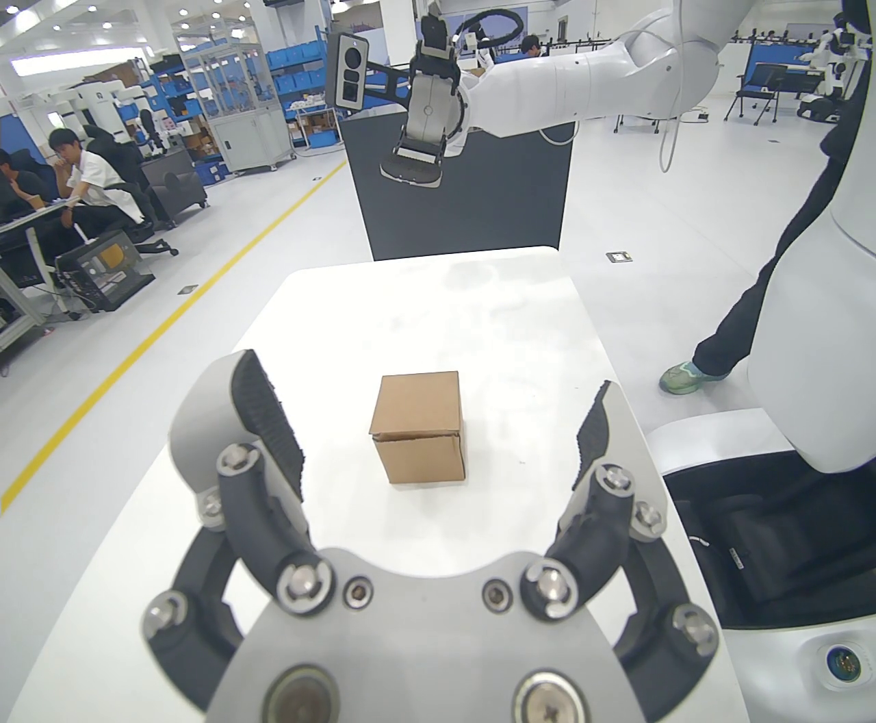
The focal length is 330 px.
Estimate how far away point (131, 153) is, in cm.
295.4
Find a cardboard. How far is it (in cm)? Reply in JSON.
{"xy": [418, 413], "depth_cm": 30.3}
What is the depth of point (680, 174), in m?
2.898
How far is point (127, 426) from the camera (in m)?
1.413
